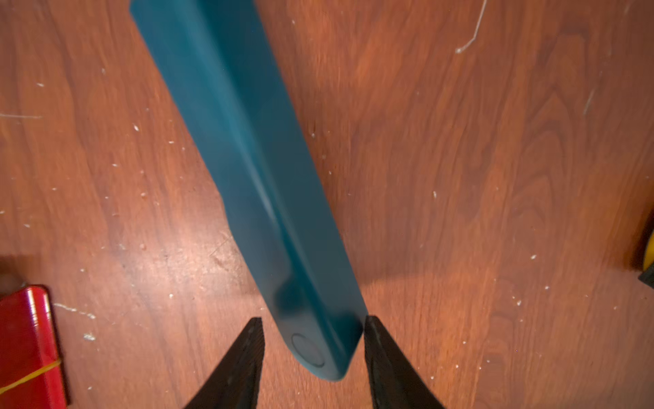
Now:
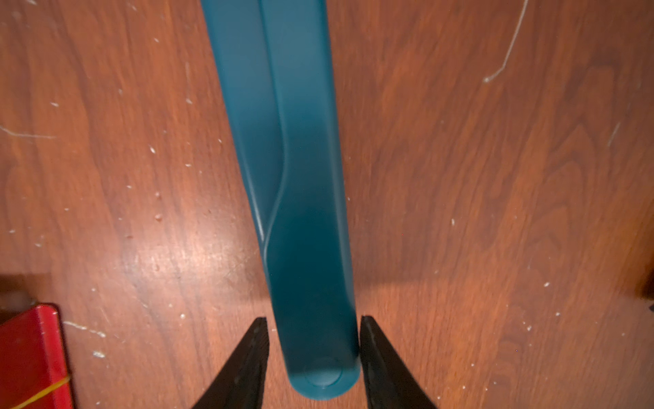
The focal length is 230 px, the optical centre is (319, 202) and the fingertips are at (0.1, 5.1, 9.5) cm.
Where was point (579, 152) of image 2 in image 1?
[556, 121]
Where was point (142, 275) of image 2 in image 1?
[130, 255]
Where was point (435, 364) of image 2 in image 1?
[426, 343]
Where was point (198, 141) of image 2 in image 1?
[180, 118]
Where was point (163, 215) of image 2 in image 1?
[148, 193]
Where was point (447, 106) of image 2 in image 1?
[421, 77]
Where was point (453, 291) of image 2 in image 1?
[439, 265]
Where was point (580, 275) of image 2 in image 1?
[567, 247]
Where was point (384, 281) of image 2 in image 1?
[369, 256]
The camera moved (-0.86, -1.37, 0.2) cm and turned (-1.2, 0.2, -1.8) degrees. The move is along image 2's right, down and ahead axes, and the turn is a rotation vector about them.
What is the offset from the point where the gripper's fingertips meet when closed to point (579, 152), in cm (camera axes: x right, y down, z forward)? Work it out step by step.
Same point in image 1: (556, 121)
Lens distortion: small, but non-square pixels can throw off triangulation
Depth ≈ 11.3 cm
Right of the camera ≈ 12.9 cm
Down from the camera ≈ -2.3 cm
Offset = (right, down, depth) − fingertips = (12.9, -2.3, 11.3) − (0.1, 5.1, 9.5) = (12.8, -7.4, 1.8) cm
Between the fingers? no
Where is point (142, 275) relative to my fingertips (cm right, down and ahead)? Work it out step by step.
Same point in image 1: (130, 255)
Lens distortion: small
Without the rotation = (130, 255) rotated by (1.2, -0.2, 1.8) degrees = (128, 244)
Parallax in y = 244 − 275 = -31 px
Pixels from centre = 244 − 202 = 42 px
Depth = (focal length × move down − pixels from centre × move ahead) ÷ parallax = (230 × (-1.37) − 42 × 0.2) ÷ (-31) = (-315.1 − 8.4) ÷ (-31) = -323.5 ÷ (-31) = 10.4 cm
Right of the camera ≈ -8.0 cm
Down from the camera ≈ 3.1 cm
Offset = (right, down, depth) − fingertips = (-8.0, 3.1, 10.4) − (0.1, 5.1, 9.5) = (-8.1, -2.0, 0.9) cm
Between the fingers? no
